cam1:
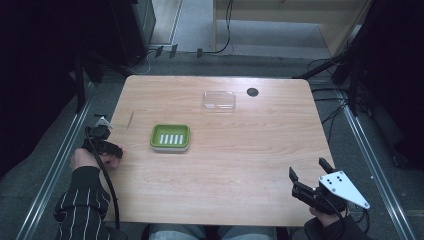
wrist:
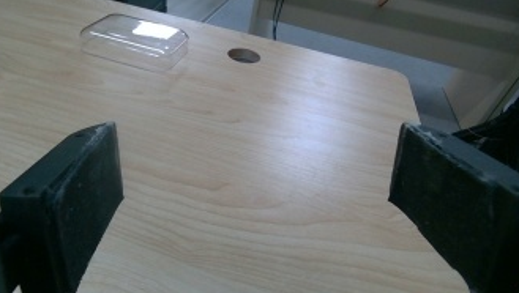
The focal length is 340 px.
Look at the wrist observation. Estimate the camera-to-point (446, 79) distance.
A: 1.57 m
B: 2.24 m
B
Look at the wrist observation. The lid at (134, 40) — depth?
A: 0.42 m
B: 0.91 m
A
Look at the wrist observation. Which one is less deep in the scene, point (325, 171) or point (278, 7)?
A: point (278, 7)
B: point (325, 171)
B
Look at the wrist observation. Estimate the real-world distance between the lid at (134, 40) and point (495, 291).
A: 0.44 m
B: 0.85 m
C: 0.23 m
A
